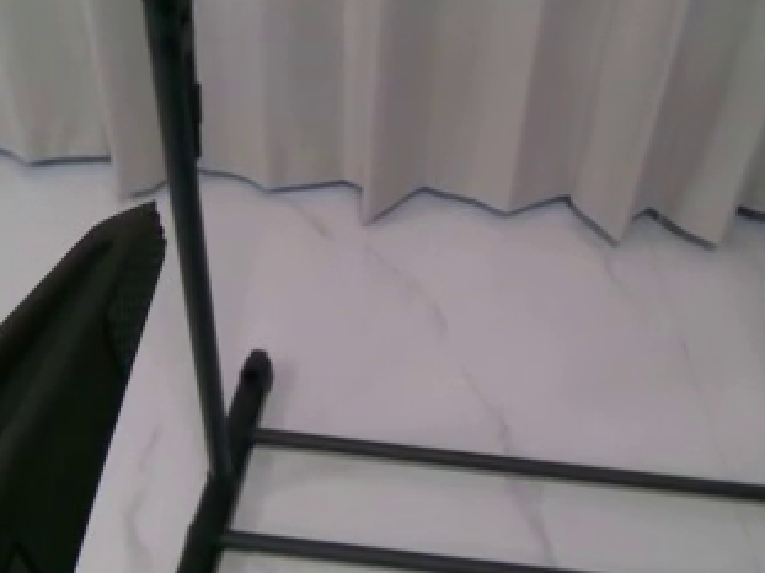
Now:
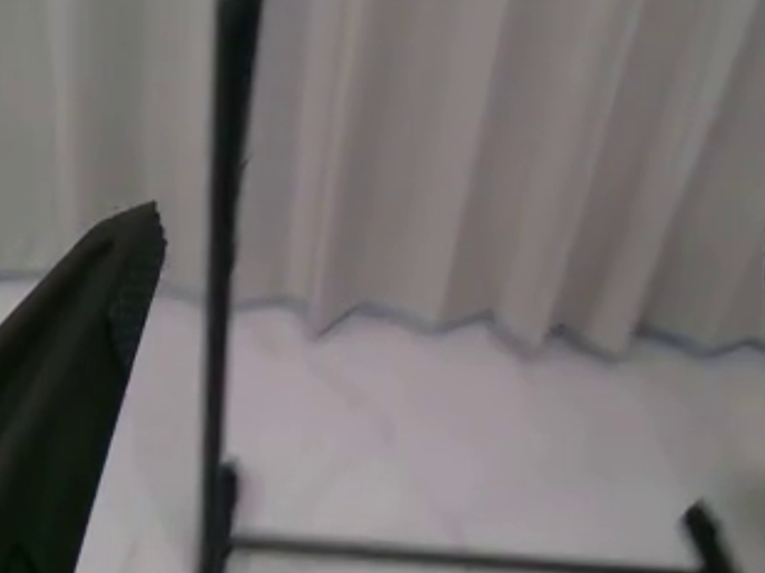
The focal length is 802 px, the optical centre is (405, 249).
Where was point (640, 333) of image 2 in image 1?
[745, 216]
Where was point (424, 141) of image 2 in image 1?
out of view
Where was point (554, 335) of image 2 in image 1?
[643, 220]
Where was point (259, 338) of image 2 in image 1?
[310, 221]
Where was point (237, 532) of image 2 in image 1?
[262, 426]
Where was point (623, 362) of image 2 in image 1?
[722, 250]
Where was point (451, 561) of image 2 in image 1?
[496, 468]
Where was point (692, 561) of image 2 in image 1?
out of view
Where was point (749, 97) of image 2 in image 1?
out of view
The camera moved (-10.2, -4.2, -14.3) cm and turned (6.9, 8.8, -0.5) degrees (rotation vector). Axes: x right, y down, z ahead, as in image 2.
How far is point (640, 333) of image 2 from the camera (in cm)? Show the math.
Same point in image 1: (745, 216)
Lens distortion: small
Without the rotation = (745, 216) rotated by (-6.9, -8.8, 0.5) degrees = (608, 314)
Shift in x = 608 - 640 = -32 px
Pixels from centre = 608 - 405 = 203 px
Depth = (focal length * move right - pixels from centre * move ahead) / shift = (802 * (-10.2) - 203 * (-14.3)) / (-32) = (-8180.4 - (-2902.9)) / (-32) = -5277.5 / (-32) = 164.9 cm
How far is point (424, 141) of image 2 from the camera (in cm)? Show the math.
Same point in image 1: out of view, so can't triangulate
Depth: about 138.9 cm
